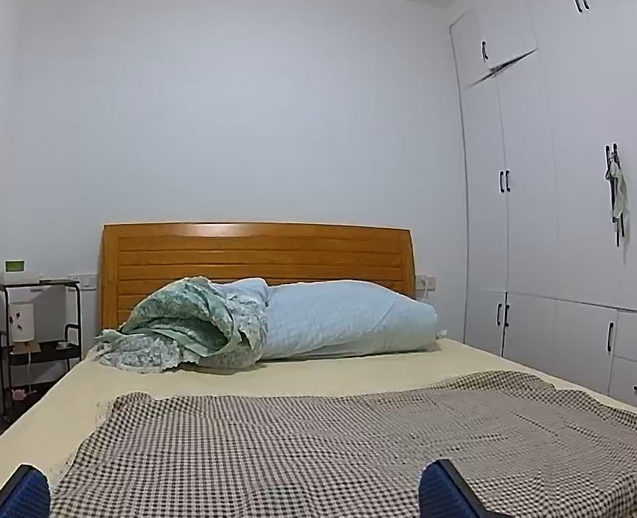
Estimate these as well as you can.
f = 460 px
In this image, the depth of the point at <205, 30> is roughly 96 inches.
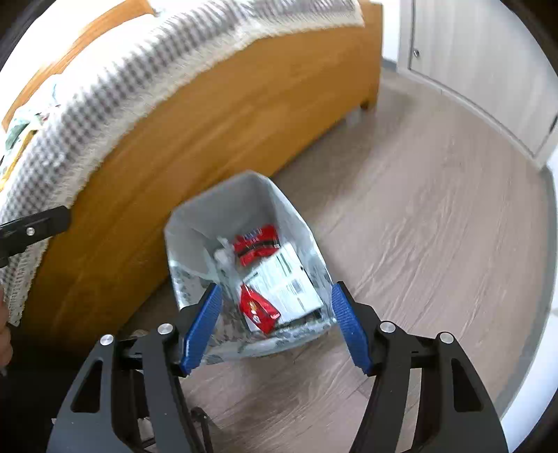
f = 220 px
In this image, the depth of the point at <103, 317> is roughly 14 inches.
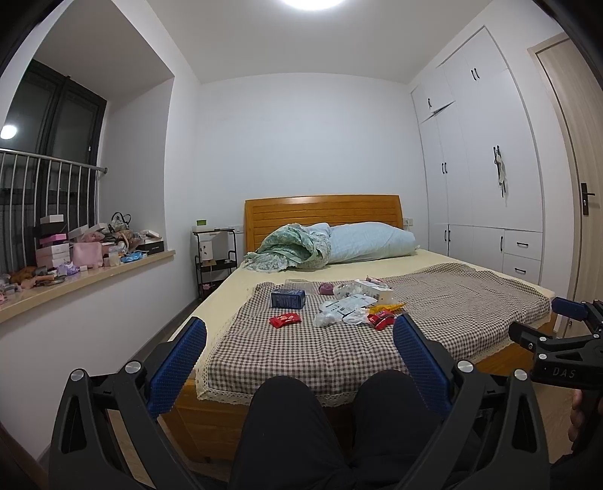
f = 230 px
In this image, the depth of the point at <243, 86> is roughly 86 inches.
